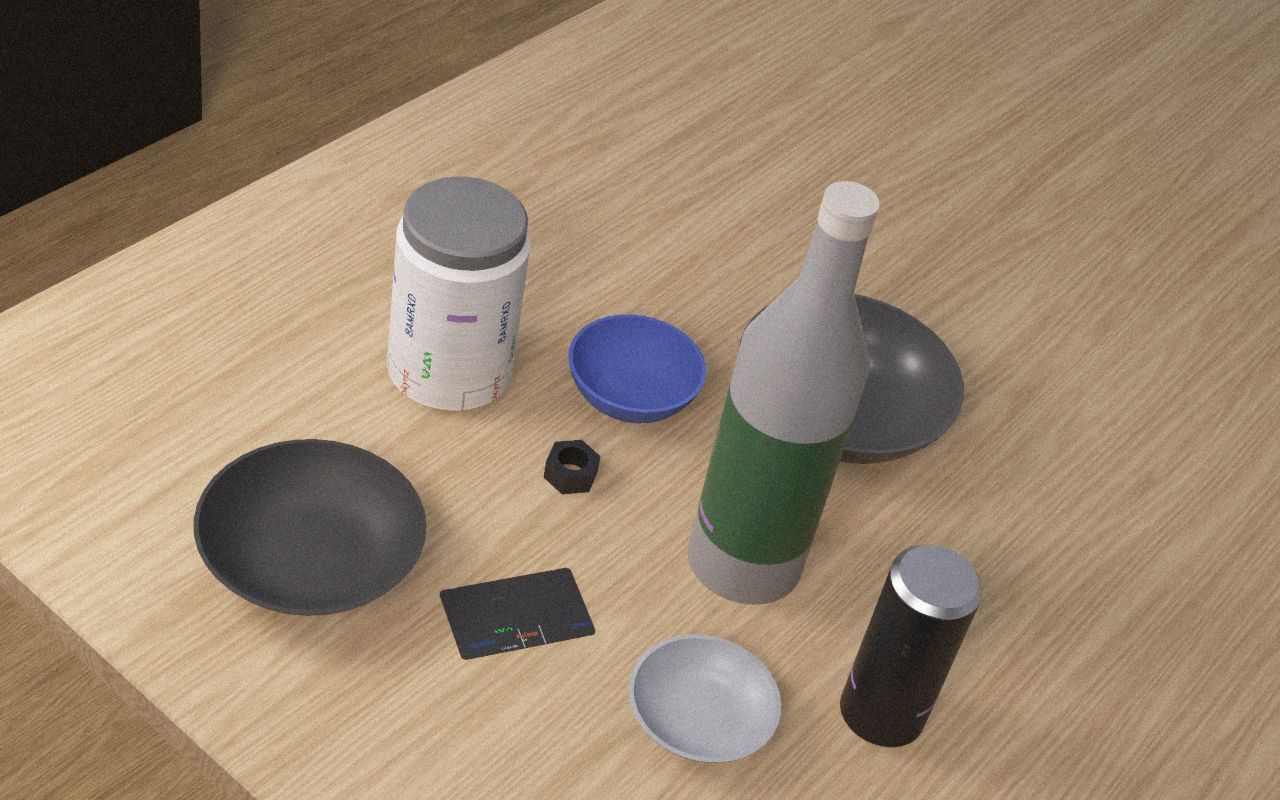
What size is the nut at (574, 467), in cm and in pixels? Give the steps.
Physical size ≈ 3.3 cm
Edges: (546, 462), (597, 471)
Apparent size = √((597 - 546)² + (471 - 462)²) = 52 px
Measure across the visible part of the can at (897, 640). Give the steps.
Physical size ≈ 5.2 cm
Edges: (867, 627), (951, 665)
Apparent size = √((951 - 867)² + (665 - 627)²) = 92 px
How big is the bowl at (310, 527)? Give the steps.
Physical size ≈ 13.9 cm
Edges: (194, 527), (425, 527)
Apparent size = 425 - 194 = 231 px
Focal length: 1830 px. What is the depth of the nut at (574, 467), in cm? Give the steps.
Depth = focal length × physical size / apparent size = 1830 × 3.3 / 52 = 116.1 cm
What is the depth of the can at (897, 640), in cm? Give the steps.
Depth = focal length × physical size / apparent size = 1830 × 5.2 / 92 = 103.4 cm
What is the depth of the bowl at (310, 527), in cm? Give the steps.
Depth = focal length × physical size / apparent size = 1830 × 13.9 / 231 = 110.1 cm
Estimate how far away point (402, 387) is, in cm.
123.6
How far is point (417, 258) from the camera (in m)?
1.157
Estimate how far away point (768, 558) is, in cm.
113.0
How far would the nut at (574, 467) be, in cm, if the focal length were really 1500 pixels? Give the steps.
Depth = focal length × physical size / apparent size = 1500 × 3.3 / 52 = 95.2 cm
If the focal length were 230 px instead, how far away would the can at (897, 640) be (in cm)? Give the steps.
Depth = focal length × physical size / apparent size = 230 × 5.2 / 92 = 13.0 cm
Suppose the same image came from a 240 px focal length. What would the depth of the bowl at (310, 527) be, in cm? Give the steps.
Depth = focal length × physical size / apparent size = 240 × 13.9 / 231 = 14.4 cm
